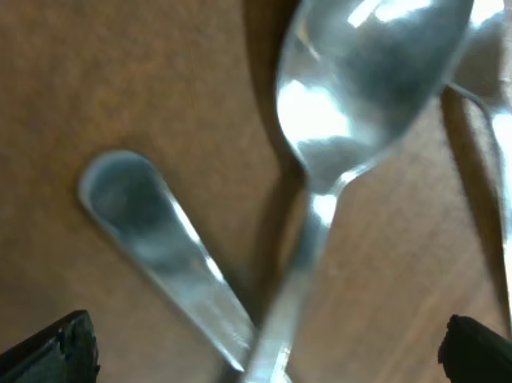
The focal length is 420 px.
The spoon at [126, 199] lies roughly 4.9 centimetres from the fingertips.
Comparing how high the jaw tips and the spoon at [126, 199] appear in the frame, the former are lower.
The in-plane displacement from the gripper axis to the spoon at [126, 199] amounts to 3.6 centimetres to the left and 2.2 centimetres up.
